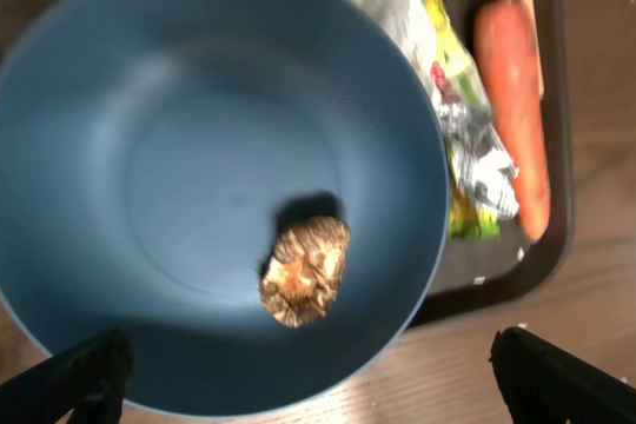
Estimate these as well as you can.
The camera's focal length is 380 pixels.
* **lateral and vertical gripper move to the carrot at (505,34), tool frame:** Right by 9.5 cm, up by 6.9 cm.
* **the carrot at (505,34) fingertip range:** 18.1 cm.
